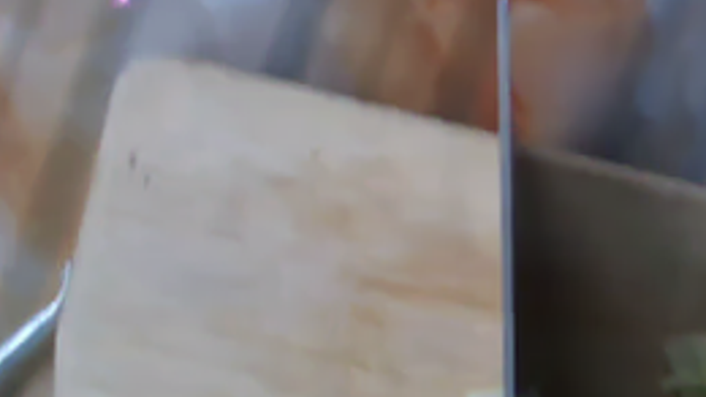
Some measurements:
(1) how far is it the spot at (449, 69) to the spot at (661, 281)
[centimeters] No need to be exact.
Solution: 7 cm
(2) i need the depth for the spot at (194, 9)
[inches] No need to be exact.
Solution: 12 in
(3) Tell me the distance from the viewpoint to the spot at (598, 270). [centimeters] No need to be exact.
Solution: 27 cm
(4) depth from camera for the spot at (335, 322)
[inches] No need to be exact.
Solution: 11 in
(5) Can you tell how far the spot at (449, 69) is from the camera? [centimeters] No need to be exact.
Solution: 29 cm
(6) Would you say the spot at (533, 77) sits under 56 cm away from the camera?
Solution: yes
